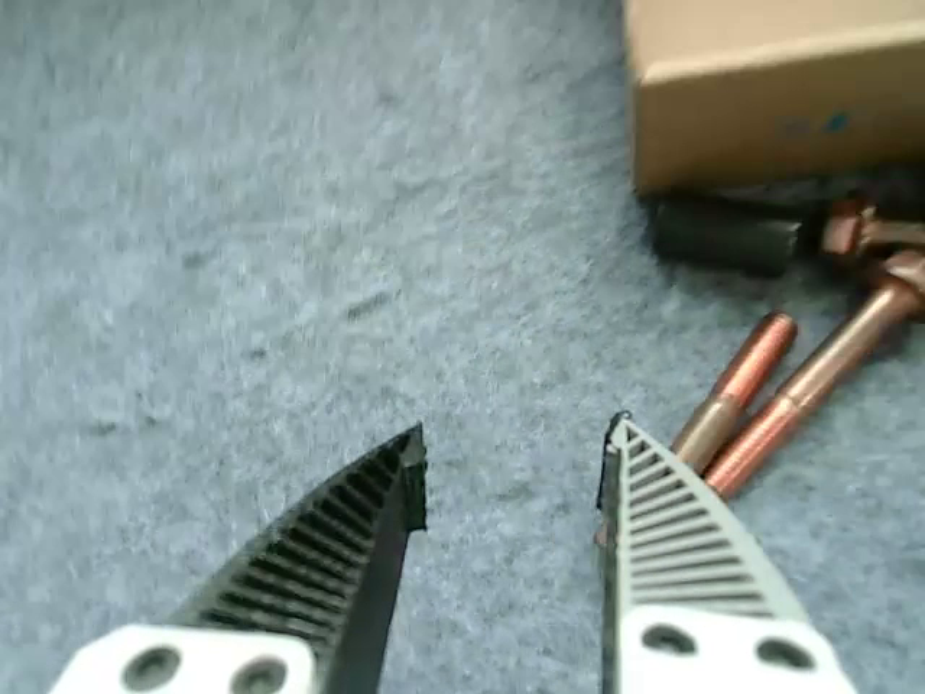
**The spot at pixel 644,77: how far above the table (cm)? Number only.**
5.2

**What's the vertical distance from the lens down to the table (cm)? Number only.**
18.0

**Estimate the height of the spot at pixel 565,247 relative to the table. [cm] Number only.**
0.0

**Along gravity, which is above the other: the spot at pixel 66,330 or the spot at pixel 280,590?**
spot at pixel 280,590

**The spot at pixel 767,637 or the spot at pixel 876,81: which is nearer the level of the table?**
spot at pixel 876,81

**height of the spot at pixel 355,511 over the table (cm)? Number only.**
7.9

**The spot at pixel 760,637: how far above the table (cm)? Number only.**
9.2

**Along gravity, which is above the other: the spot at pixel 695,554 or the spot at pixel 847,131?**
spot at pixel 695,554

